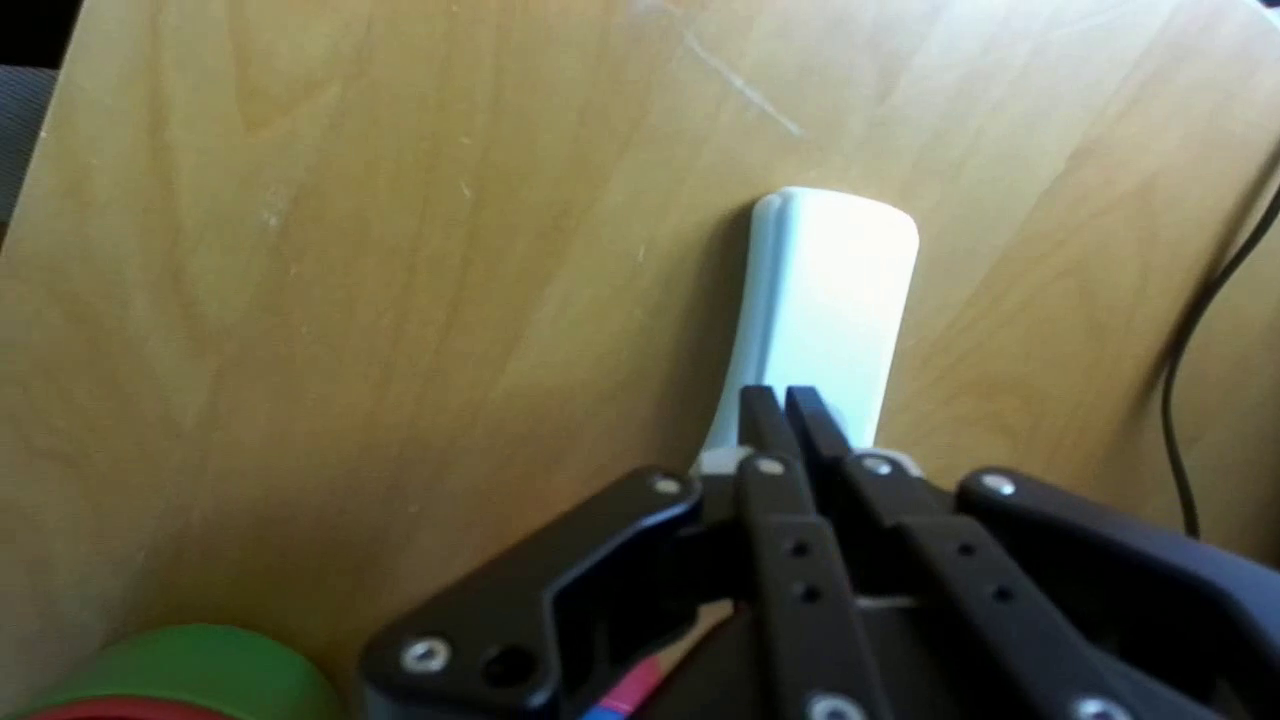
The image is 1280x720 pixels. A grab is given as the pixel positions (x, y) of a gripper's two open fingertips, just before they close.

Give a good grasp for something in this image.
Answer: [[1126, 454], [1195, 441]]

